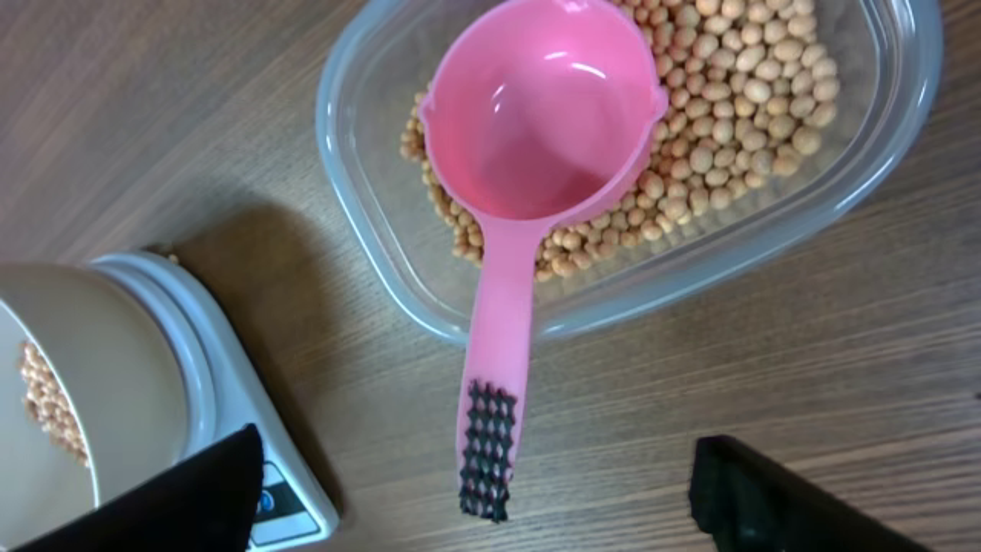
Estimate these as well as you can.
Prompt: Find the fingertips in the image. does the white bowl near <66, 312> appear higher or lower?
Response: higher

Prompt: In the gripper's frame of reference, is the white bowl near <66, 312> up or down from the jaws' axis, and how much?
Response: down by 3.8 cm

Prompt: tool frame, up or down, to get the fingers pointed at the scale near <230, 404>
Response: down

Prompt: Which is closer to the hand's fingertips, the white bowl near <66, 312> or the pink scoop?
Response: pink scoop

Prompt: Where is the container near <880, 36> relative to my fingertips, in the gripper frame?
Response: right by 8.9 cm, then up by 7.4 cm, then forward by 5.3 cm

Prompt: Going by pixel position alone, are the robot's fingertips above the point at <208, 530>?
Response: yes

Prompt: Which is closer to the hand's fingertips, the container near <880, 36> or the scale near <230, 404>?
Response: container

